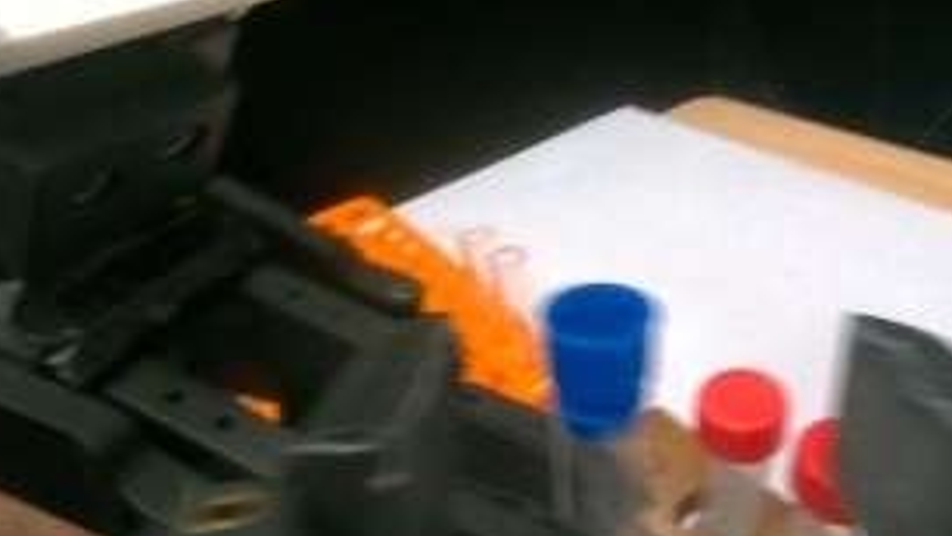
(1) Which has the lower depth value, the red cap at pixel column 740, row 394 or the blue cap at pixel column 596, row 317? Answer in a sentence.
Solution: Between the red cap at pixel column 740, row 394 and the blue cap at pixel column 596, row 317, the one that comes first in depth is the blue cap.
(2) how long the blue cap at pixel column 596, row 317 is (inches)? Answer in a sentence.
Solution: The estimate for the length of the blue cap at pixel column 596, row 317 is 0.9 in.
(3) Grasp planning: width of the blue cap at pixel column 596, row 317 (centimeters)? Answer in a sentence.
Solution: The blue cap at pixel column 596, row 317 has a width of 1.3 cm.
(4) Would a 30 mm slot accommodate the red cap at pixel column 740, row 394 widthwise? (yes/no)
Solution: Yes
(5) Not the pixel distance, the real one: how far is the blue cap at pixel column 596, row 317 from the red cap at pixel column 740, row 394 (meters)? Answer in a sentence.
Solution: The actual distance between the blue cap at pixel column 596, row 317 and the red cap at pixel column 740, row 394 is close to 0.073 m.
